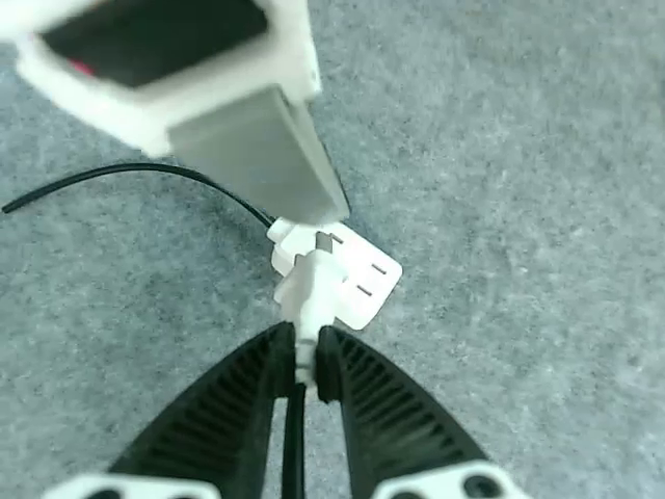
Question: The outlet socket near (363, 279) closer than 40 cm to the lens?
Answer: yes

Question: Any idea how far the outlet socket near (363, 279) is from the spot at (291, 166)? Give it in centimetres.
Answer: 9.1 cm

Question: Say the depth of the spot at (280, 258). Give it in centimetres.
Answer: 19.2 cm

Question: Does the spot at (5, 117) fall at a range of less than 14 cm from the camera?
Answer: no

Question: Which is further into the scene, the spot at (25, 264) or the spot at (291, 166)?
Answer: the spot at (25, 264)

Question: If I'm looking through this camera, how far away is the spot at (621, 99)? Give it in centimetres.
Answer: 23.8 cm

